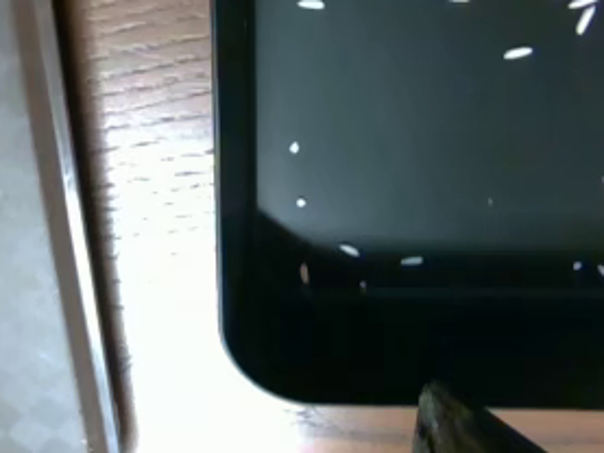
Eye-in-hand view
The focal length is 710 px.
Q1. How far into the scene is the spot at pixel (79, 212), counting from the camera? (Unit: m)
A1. 0.202 metres from the camera.

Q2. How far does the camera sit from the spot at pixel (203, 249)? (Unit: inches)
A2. Looks like 8.6 inches.

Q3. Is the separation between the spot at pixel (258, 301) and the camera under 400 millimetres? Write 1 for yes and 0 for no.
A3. 1

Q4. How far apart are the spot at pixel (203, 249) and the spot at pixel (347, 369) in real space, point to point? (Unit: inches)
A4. My estimate is 2.2 inches.

